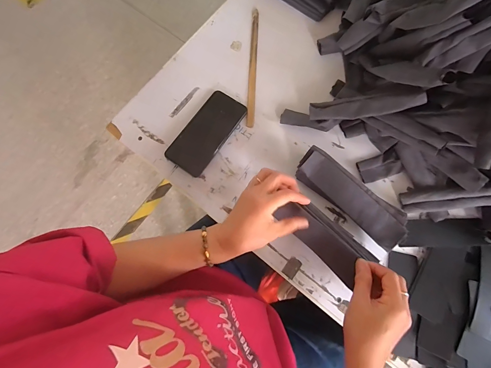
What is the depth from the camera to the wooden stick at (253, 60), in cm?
55.8
